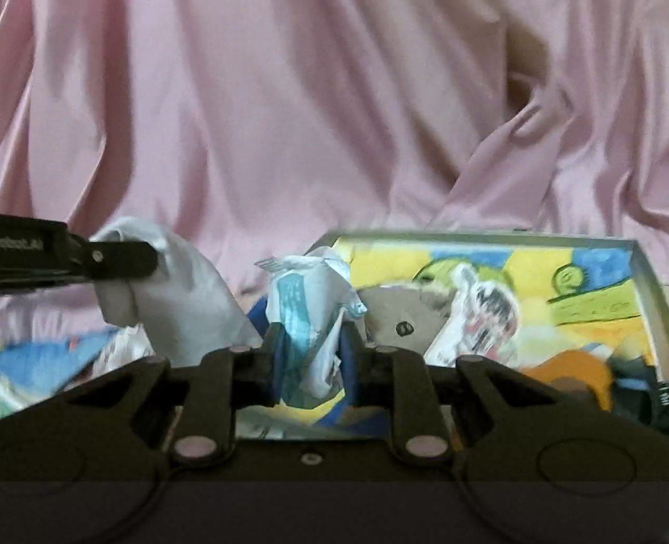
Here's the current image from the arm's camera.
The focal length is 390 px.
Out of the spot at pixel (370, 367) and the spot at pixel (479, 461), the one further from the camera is the spot at pixel (370, 367).
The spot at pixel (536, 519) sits 4.0 cm from the camera.
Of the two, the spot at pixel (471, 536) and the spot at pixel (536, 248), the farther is the spot at pixel (536, 248).
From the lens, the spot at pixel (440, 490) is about 4.7 cm away.
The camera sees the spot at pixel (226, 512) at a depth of 4.3 cm.
